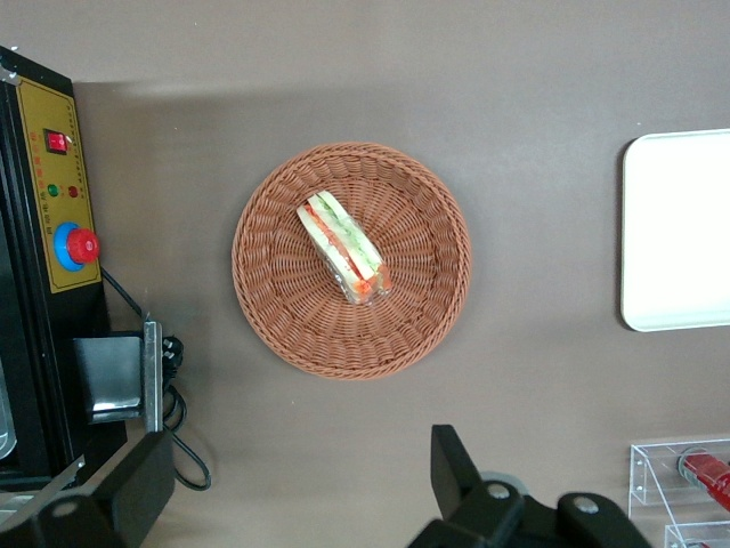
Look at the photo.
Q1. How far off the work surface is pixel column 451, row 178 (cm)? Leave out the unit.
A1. 0.0

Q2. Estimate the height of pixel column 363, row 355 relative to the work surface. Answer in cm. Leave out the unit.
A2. 3.3

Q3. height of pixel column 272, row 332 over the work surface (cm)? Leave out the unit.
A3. 4.3

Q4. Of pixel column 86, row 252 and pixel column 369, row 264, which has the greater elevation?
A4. pixel column 369, row 264

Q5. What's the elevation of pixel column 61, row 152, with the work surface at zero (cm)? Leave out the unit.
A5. 6.2

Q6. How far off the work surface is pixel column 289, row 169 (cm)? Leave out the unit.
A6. 5.6

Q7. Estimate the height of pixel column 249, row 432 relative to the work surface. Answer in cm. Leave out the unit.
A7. 0.0

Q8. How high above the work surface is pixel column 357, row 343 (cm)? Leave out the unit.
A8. 2.0

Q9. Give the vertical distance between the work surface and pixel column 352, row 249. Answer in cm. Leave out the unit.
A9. 10.8

